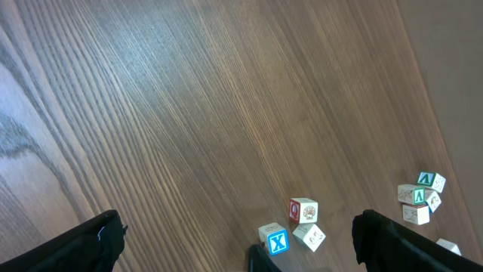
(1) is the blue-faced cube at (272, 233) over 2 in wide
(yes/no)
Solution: no
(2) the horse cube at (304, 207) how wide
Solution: ~1.5 in
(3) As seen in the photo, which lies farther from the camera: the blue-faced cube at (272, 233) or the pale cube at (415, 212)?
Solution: the pale cube
